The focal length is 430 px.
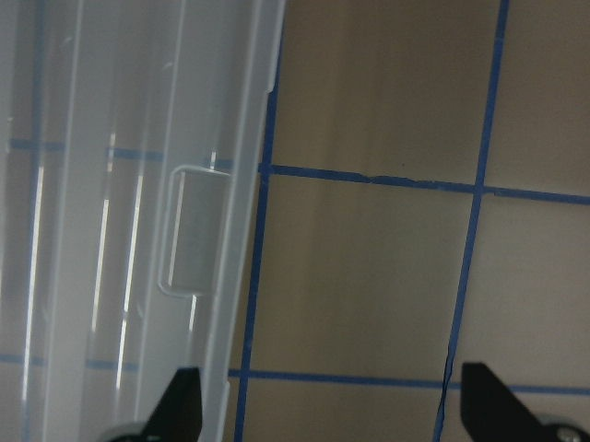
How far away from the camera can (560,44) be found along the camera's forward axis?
0.46 m

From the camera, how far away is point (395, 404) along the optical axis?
514 mm

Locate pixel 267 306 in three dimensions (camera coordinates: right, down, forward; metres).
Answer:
(-0.033, 0.097, 0.487)

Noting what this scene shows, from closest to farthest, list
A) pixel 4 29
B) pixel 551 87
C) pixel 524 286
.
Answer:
pixel 4 29
pixel 551 87
pixel 524 286

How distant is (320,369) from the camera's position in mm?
502

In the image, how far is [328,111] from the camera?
17.97 inches

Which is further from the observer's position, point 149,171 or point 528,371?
point 528,371

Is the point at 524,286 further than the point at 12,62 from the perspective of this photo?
Yes

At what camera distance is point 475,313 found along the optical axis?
50.3 cm

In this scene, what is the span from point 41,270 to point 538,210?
556mm

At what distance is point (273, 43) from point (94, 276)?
31.5 cm

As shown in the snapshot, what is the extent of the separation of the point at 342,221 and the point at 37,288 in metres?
0.34

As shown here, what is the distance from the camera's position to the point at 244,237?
473 mm

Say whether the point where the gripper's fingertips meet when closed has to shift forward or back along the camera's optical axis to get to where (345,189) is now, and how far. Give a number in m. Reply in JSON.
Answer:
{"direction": "forward", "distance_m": 0.311}

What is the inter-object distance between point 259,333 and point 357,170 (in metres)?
0.21

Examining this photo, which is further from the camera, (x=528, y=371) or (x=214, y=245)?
(x=528, y=371)

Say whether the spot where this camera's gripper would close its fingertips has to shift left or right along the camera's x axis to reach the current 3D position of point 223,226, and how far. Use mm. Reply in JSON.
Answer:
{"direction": "left", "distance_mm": 92}

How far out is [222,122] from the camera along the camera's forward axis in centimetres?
45.2

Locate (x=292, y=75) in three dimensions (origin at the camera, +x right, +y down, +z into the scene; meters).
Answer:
(-0.004, -0.153, 0.448)

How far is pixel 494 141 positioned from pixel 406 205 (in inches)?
4.71

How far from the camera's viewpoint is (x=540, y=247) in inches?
19.47

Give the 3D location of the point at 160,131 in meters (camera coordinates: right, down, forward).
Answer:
(-0.143, -0.094, 0.450)

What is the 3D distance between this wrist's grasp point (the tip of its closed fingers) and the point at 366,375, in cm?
37.5

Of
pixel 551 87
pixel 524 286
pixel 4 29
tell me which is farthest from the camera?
pixel 524 286

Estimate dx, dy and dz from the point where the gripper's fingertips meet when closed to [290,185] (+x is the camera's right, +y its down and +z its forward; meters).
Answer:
(-0.018, -0.096, 0.306)

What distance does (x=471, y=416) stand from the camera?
13.7cm

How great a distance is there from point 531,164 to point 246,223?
32.4 centimetres
